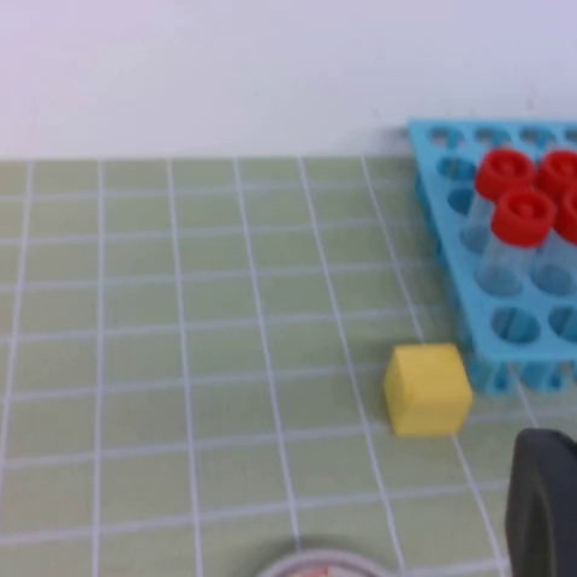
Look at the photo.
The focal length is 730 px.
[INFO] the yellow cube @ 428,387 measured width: 53 mm.
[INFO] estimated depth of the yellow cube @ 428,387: 403 mm.
